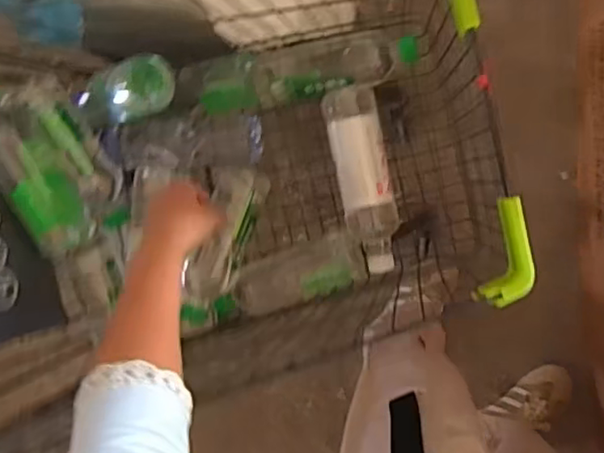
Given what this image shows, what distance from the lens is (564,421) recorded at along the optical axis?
1.166 m

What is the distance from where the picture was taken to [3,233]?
2.311 ft

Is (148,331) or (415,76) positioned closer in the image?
(148,331)

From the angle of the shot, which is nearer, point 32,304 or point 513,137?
point 32,304

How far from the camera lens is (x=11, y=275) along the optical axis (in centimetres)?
71.0

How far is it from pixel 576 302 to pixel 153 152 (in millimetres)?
836

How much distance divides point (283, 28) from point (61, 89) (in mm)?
284

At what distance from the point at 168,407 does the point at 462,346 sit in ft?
2.922

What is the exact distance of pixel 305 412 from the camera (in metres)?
1.274

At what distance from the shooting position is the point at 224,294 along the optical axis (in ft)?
2.540

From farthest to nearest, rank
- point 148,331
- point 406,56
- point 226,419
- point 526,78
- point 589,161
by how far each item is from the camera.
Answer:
point 226,419 > point 526,78 > point 589,161 > point 406,56 > point 148,331

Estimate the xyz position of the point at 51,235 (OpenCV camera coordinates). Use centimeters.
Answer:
(-29.5, 1.0, 74.6)

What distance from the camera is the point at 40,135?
72.1cm

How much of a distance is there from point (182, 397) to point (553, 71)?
3.273 ft

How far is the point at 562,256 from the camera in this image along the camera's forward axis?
1.157 meters

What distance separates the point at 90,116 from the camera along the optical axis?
75.8 cm

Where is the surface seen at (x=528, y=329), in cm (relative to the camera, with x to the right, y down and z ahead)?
(44.9, 20.3, 118.0)

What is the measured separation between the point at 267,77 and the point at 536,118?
25.68 inches

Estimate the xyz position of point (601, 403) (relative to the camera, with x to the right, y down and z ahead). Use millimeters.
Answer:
(548, 323, 1086)

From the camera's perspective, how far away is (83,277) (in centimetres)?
77.5

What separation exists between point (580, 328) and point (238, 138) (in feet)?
2.572

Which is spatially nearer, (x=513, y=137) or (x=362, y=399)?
(x=362, y=399)

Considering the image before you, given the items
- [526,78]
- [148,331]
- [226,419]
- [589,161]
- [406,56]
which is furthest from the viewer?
[226,419]
